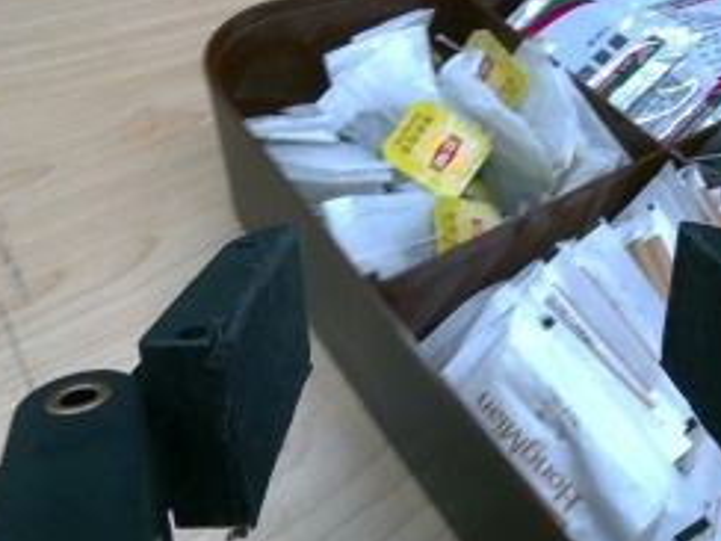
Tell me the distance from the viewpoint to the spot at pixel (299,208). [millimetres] approx. 179 millimetres
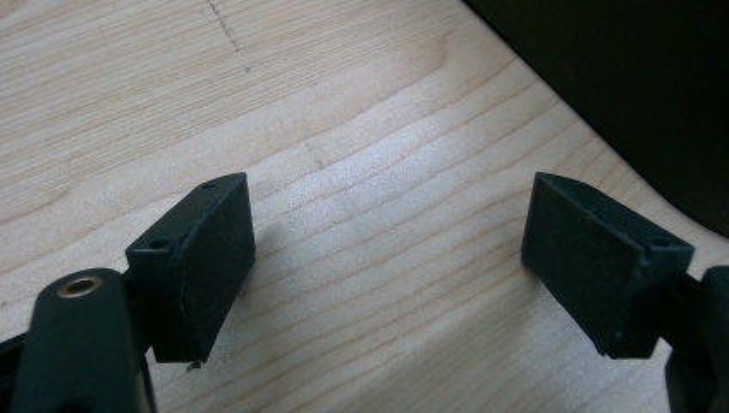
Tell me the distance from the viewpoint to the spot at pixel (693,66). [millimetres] approx. 87 millimetres
